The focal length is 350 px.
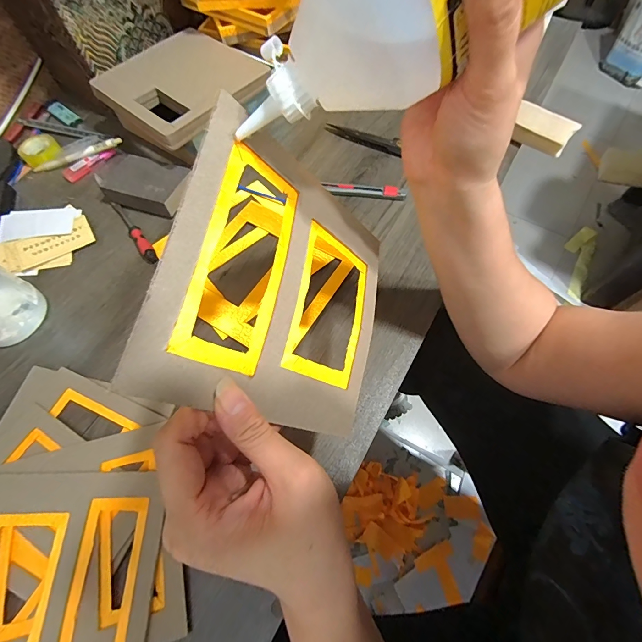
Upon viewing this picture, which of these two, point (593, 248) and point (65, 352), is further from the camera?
point (593, 248)

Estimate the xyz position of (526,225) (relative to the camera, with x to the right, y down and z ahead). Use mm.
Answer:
(756, -351, 1271)

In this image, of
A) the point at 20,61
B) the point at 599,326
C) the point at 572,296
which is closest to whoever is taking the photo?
the point at 599,326

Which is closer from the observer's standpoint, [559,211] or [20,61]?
[20,61]

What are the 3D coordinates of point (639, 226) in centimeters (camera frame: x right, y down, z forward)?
(119.5, -35.4, 130.1)

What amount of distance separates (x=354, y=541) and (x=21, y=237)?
94.1 cm

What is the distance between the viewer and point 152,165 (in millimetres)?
466

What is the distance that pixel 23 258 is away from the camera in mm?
425

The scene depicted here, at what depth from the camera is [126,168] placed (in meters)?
0.460

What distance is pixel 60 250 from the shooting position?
432 mm

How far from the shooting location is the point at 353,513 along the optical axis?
2.998 feet

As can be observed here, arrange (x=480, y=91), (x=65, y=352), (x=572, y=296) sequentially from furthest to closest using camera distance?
(x=572, y=296)
(x=65, y=352)
(x=480, y=91)

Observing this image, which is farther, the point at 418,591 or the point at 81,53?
the point at 418,591

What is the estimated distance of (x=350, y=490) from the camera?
937mm

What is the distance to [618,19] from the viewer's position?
1.736m

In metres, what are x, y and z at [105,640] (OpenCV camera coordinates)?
(-0.166, 0.245, 0.266)

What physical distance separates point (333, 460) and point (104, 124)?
60.5 cm

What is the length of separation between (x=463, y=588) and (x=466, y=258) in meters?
0.922

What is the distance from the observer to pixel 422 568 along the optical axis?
2.824ft

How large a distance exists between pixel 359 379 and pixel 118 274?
13.23 inches

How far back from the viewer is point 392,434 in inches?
39.86

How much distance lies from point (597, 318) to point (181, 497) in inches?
13.03

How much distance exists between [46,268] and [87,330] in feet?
0.371
